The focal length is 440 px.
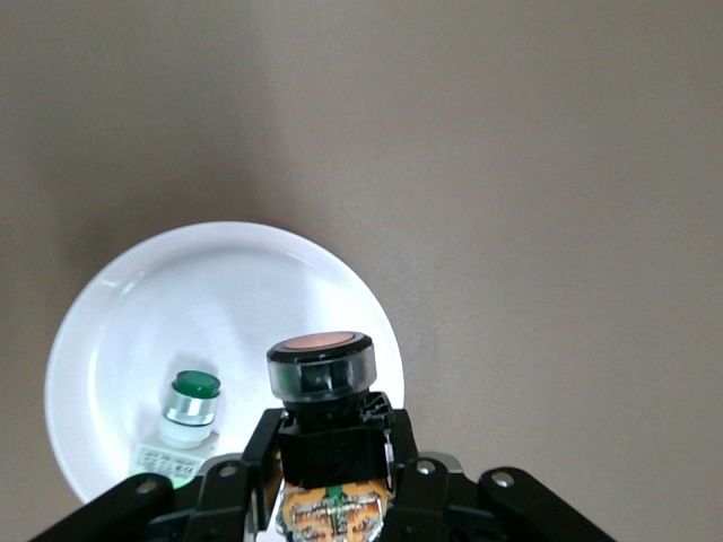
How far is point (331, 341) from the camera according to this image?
0.135 m

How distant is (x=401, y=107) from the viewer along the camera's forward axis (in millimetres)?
246

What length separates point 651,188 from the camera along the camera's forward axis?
266mm

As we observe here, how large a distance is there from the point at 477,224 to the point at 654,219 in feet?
0.375

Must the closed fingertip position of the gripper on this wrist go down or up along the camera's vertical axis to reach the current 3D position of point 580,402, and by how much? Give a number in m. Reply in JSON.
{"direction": "down", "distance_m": 0.021}

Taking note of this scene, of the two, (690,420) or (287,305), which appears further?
(690,420)

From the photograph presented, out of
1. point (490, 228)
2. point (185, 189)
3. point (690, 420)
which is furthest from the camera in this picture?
point (690, 420)

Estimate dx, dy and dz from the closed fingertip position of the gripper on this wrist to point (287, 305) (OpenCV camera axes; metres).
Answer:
(-0.030, -0.042, 0.071)

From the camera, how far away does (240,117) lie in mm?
236

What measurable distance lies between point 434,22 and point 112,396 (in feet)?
0.886

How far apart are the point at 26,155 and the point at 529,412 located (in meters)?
0.315

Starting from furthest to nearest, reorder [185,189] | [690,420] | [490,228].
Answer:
1. [690,420]
2. [490,228]
3. [185,189]

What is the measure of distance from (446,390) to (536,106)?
0.175 meters

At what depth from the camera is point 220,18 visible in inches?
9.13

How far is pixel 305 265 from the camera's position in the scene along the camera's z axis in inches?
9.15

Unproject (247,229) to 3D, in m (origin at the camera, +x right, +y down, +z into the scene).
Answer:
(-0.059, -0.022, 0.224)

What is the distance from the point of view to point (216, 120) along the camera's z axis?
0.769 ft

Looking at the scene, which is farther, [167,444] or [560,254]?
[560,254]

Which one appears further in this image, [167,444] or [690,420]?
[690,420]

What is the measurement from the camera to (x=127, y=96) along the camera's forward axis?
9.00 inches

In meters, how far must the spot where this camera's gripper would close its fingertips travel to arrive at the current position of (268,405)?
0.086

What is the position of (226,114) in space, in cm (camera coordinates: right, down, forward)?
(-7.4, -8.5, 23.5)

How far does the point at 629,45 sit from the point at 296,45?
0.198 meters

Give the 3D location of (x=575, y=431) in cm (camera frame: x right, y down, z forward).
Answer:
(13.1, 9.9, 26.9)

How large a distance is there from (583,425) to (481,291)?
10.8 centimetres

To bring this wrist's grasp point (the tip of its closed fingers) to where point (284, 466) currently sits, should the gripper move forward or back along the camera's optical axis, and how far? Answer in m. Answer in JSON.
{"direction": "back", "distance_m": 0.035}

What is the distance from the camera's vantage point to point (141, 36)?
8.97 inches
